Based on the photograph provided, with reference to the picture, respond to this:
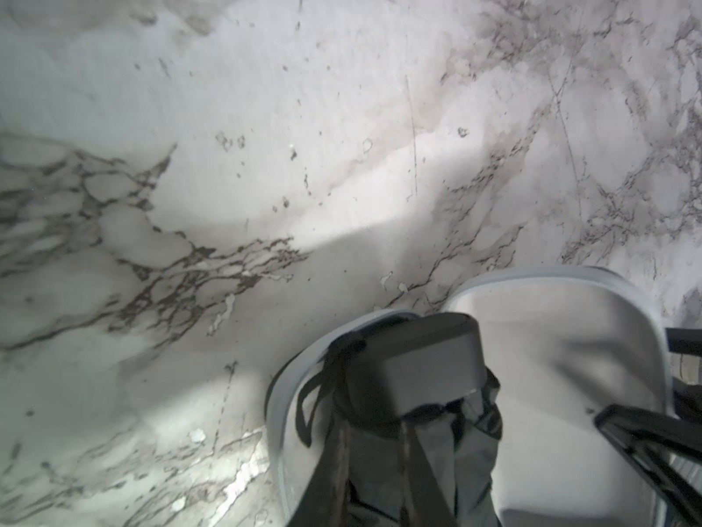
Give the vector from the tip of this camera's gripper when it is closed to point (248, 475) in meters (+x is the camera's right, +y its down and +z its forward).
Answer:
(-0.047, 0.029, 0.027)

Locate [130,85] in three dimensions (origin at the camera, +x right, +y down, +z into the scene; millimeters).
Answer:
(-70, -53, 99)

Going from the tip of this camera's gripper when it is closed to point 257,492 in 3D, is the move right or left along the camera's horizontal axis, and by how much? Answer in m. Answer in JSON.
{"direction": "left", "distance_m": 0.044}

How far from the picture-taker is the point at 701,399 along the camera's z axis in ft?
0.41

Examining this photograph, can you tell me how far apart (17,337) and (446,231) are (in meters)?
0.17

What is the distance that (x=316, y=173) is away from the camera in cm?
12.8

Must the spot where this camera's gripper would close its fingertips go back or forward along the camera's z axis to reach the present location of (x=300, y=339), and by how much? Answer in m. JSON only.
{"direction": "forward", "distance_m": 0.034}

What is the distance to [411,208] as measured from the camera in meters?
0.15

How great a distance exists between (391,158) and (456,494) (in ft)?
0.43

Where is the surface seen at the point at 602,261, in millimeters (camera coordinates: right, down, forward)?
(222, -2, 248)

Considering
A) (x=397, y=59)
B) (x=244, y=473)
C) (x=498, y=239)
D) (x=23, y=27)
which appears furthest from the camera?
(x=498, y=239)

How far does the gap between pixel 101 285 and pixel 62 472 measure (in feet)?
0.18

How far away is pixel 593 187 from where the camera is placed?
0.23m

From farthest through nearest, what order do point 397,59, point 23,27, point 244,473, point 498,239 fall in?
1. point 498,239
2. point 397,59
3. point 244,473
4. point 23,27

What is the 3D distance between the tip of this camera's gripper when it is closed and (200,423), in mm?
64

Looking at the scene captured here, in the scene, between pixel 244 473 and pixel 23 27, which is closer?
pixel 23 27

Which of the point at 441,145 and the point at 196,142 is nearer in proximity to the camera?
the point at 196,142

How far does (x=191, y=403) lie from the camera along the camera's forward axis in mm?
111

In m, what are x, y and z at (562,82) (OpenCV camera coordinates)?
(0.154, -0.123, 0.207)

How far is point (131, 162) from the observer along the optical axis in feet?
0.33

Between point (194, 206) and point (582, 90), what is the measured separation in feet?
0.92

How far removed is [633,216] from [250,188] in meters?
0.35

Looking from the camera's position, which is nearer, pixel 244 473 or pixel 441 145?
pixel 244 473

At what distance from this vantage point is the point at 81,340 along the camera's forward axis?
9.7 centimetres

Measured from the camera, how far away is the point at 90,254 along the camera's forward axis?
3.80 inches

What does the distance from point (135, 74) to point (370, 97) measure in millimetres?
89

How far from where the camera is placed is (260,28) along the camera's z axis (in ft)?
0.38
